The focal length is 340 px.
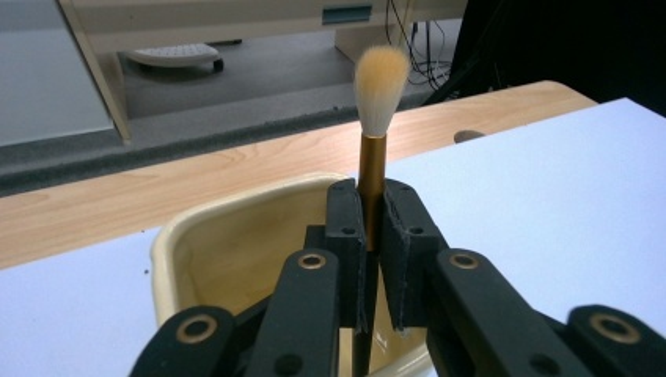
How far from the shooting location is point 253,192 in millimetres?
131

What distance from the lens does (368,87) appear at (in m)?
0.089

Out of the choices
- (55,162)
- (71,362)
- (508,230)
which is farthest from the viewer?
(55,162)

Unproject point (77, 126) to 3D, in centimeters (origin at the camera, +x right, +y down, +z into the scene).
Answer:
(-85.3, -20.8, 112.8)

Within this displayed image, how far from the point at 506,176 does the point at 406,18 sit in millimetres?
1325

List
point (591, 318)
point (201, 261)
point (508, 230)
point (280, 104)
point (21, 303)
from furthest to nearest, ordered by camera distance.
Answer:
point (280, 104) → point (508, 230) → point (21, 303) → point (201, 261) → point (591, 318)

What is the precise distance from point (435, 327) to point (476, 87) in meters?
1.494

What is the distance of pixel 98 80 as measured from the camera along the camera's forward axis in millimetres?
1074

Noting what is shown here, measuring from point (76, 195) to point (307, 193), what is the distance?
257 millimetres

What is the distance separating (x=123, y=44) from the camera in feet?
3.446

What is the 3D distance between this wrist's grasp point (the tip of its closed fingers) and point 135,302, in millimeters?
176

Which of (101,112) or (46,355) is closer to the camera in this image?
(46,355)

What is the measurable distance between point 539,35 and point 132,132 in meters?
1.554

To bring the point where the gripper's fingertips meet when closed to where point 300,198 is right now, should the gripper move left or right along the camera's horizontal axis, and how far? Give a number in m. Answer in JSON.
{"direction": "left", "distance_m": 0.023}

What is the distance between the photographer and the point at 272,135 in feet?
4.328

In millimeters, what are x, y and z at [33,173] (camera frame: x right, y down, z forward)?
(-965, -49, 1089)

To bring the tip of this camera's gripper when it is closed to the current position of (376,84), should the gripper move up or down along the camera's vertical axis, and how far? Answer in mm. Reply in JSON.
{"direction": "up", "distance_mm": 35}

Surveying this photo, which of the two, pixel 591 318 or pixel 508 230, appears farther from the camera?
pixel 508 230

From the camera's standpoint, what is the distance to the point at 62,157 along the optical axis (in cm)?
112.5

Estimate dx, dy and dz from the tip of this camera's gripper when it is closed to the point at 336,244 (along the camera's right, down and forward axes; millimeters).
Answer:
(-9, 5, -36)

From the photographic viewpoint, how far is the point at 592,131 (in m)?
0.391

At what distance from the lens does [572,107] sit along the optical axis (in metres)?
0.467

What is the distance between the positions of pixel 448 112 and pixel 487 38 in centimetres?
102.1

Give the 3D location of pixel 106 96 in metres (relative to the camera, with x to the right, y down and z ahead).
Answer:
(-0.751, -0.305, 1.118)

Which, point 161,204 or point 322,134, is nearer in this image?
point 161,204

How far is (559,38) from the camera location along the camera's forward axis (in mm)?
1191

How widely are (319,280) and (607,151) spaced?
426 mm
